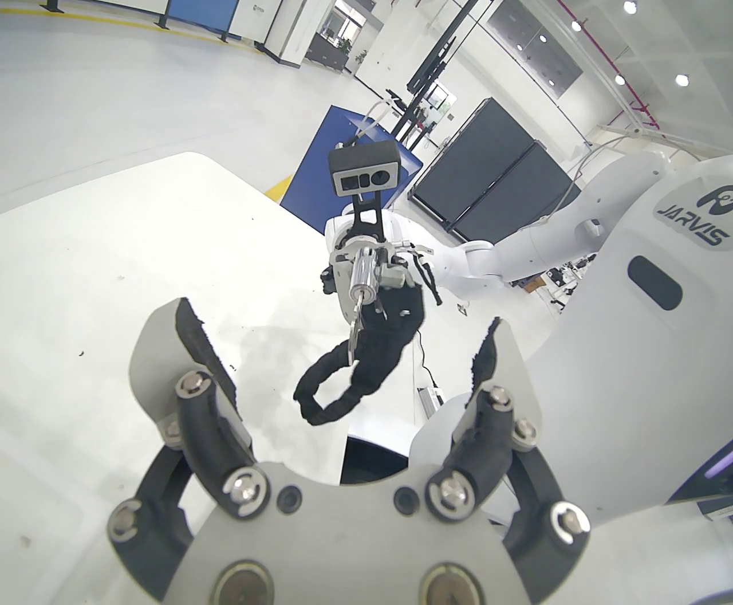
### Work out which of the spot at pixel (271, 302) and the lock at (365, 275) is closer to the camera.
That would be the lock at (365, 275).

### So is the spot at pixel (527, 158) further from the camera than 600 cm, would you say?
nope

